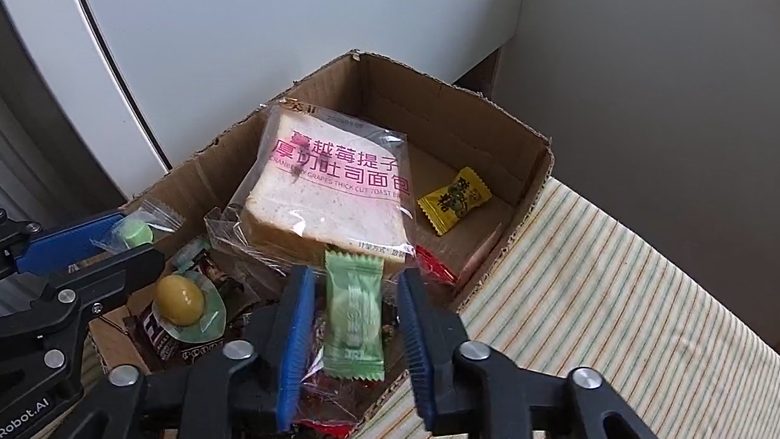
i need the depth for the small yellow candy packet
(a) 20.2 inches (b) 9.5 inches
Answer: (b) 9.5 inches
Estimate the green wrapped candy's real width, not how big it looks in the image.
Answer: 0.7 inches
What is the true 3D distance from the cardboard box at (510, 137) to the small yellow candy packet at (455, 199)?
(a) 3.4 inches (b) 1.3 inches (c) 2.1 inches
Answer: (c) 2.1 inches
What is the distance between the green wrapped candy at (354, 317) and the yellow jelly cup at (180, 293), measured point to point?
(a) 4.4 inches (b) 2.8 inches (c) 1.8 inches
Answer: (a) 4.4 inches
